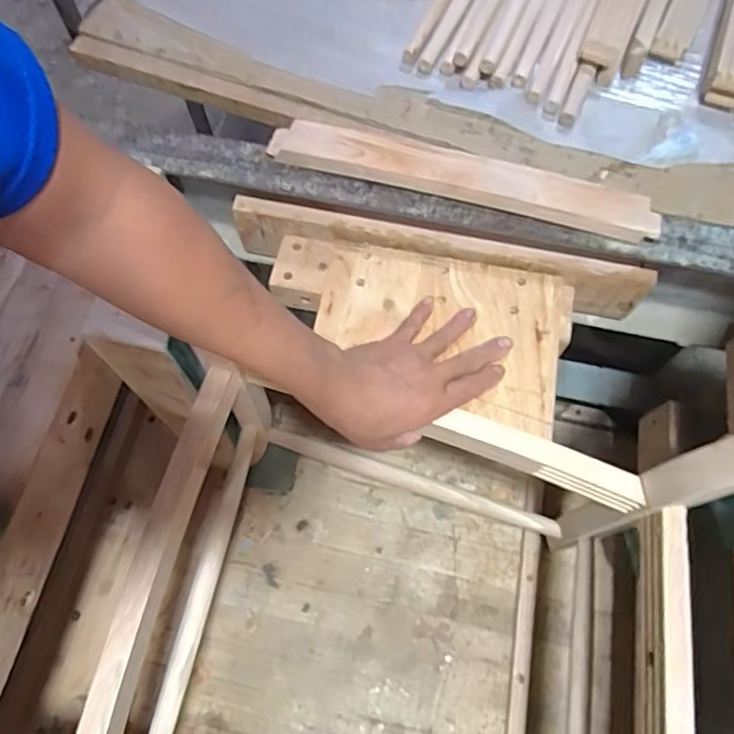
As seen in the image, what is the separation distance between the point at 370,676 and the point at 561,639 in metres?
0.278

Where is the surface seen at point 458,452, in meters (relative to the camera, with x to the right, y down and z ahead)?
(0.147, 0.137, 0.947)

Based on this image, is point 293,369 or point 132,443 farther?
point 132,443

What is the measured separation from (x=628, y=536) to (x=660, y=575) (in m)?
0.265

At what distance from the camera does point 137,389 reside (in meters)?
0.616

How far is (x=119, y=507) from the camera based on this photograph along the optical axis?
0.849m

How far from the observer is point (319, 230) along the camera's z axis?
2.088ft

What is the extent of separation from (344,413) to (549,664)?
584 millimetres

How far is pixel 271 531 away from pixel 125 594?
1.462ft

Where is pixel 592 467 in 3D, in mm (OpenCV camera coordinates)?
(199, 88, 521)

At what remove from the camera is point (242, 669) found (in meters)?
0.823

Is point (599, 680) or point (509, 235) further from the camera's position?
point (599, 680)

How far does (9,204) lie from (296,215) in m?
0.367

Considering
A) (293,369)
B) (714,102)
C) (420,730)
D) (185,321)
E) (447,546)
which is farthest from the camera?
(447,546)

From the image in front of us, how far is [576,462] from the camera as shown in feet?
1.716

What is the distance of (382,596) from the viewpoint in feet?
2.827

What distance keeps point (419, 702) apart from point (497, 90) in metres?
0.808

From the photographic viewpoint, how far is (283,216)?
632mm

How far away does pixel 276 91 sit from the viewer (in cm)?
73.1

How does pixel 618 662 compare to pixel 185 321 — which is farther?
pixel 618 662

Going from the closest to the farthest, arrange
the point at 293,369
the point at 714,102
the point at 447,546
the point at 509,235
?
the point at 293,369, the point at 509,235, the point at 714,102, the point at 447,546

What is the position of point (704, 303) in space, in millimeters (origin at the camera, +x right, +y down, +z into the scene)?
(377, -71, 659)

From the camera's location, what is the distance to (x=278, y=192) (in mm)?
609
